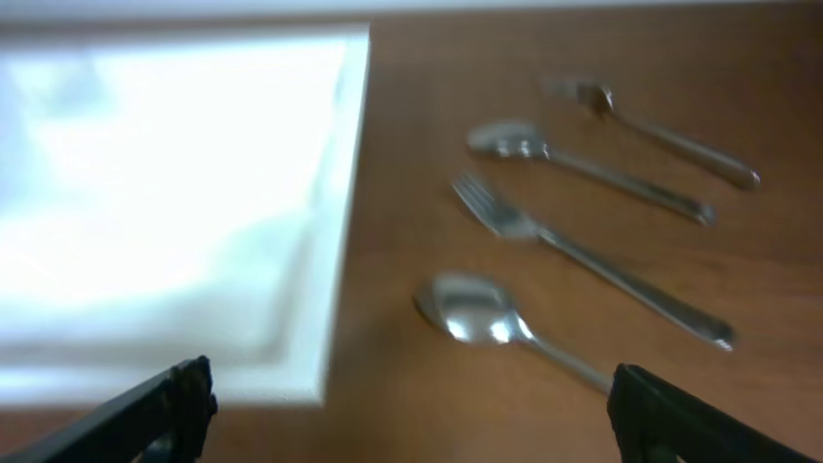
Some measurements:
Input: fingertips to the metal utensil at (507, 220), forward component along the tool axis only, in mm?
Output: 204 mm more.
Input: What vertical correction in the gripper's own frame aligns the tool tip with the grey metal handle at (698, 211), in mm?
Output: You'd move 40 mm down.
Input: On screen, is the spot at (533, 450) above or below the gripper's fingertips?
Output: In the picture, the spot at (533, 450) is below the gripper's fingertips.
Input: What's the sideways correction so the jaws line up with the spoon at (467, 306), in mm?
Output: Approximately 35 mm to the right.
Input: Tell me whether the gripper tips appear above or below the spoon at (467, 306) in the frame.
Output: In the frame, the gripper tips are below the spoon at (467, 306).
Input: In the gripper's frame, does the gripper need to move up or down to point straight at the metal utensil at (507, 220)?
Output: Move the gripper down.
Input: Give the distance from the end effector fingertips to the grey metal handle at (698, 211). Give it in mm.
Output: Roughly 293 mm.
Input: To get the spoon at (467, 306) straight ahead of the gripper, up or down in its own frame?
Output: It's down in the gripper's frame.
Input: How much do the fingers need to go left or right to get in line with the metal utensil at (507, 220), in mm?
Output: Looks like 70 mm to the right.
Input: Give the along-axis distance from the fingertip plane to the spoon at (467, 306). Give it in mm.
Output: 140 mm.
